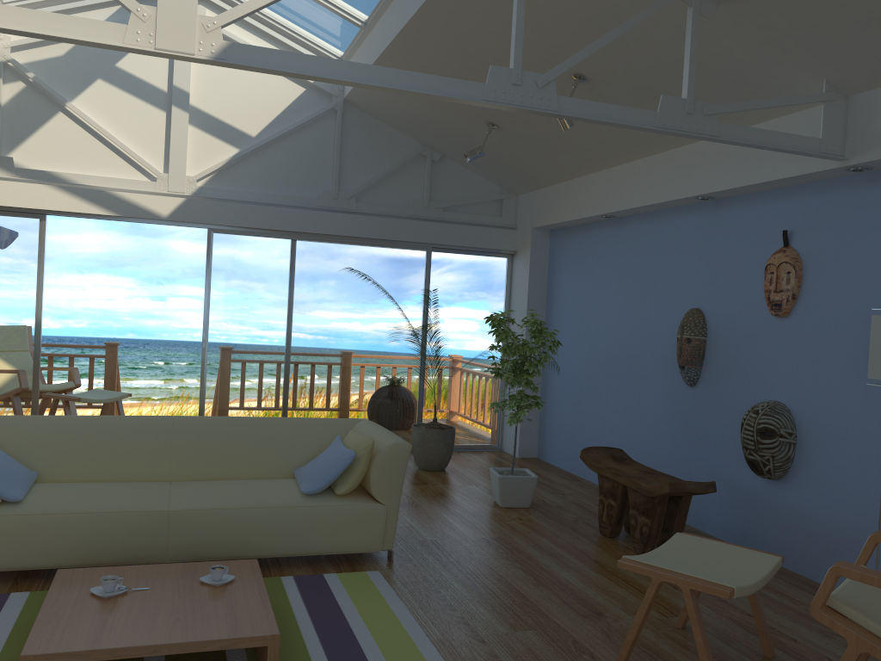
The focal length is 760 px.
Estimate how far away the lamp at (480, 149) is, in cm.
613.7
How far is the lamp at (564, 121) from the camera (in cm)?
482.0
